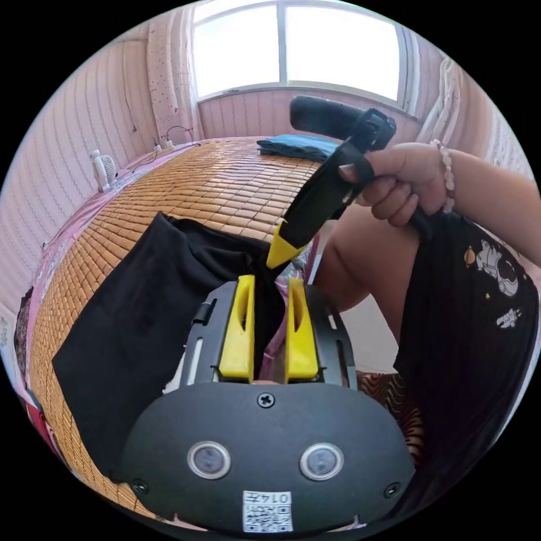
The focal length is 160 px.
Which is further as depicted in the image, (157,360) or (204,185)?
(204,185)

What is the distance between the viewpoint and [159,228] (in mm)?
298

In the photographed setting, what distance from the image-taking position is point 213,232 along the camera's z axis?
308mm

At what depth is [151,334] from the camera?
19.8 cm

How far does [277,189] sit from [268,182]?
2.32 inches

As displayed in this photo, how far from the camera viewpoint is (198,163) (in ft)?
2.035

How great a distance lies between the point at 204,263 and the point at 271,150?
626 mm

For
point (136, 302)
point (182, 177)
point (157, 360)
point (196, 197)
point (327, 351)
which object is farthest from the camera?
point (182, 177)

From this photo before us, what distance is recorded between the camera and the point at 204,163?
0.599m

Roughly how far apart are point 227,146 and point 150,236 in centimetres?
85.6

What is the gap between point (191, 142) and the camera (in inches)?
39.93

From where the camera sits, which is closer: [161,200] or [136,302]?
[136,302]

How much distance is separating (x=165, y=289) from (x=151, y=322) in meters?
0.062

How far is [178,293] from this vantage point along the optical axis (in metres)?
0.235

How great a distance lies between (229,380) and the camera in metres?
0.060

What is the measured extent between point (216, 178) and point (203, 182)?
4.8cm

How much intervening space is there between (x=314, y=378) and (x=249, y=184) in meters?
0.501

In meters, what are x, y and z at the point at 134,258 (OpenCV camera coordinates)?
(-0.314, -0.041, 0.282)

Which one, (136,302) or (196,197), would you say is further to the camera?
(196,197)

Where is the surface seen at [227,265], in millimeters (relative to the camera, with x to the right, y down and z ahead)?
(-74, -18, 261)

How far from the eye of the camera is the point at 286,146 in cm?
53.6

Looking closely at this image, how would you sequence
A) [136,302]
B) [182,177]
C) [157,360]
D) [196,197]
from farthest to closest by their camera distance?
[182,177], [196,197], [136,302], [157,360]

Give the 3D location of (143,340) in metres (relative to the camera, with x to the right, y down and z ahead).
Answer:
(-0.204, 0.102, 0.192)
